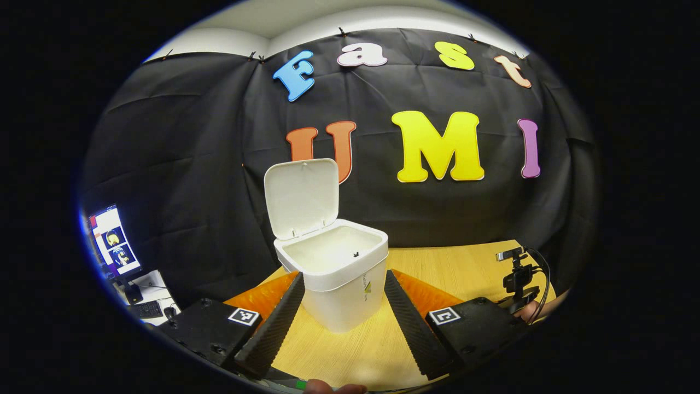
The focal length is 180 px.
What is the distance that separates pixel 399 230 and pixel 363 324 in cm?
44.1

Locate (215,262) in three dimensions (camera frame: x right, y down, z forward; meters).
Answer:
(-0.703, 0.358, 0.667)

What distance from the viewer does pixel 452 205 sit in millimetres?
595

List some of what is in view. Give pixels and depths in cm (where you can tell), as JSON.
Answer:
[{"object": "monitor", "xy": [112, 241]}, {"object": "stand", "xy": [517, 273]}, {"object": "white desktop bin", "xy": [342, 287], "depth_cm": 28.0}]

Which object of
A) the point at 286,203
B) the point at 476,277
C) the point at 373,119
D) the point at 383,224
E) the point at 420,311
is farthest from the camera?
the point at 383,224

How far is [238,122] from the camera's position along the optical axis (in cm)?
68.0

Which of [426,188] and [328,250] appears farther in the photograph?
[426,188]

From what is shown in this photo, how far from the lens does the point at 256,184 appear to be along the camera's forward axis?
789mm

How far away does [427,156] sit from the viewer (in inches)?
22.65

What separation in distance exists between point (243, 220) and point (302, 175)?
2.062ft

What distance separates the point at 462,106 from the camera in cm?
47.8

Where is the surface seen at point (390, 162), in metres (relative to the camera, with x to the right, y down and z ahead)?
(0.152, -0.169, 0.624)

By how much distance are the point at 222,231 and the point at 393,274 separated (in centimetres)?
88.6

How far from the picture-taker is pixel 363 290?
0.331 metres

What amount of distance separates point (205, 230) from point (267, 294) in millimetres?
842

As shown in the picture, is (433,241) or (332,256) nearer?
(332,256)

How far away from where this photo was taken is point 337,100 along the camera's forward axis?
614 mm

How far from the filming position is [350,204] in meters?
0.714
